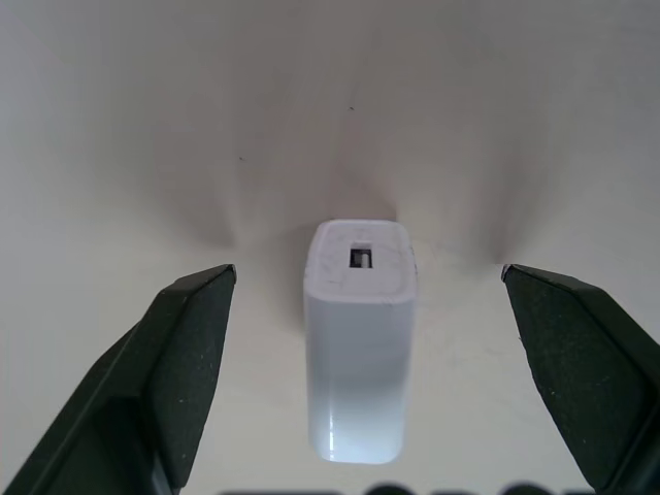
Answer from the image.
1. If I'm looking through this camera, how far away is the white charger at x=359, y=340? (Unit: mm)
about 82 mm
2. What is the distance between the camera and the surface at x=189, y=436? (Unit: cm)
about 7.3 cm
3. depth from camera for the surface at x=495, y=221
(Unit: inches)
about 4.2 in
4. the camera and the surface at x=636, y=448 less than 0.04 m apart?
no
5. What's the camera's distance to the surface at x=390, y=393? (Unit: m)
about 0.087 m
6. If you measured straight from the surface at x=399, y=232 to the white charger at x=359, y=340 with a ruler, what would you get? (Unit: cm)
about 2.7 cm
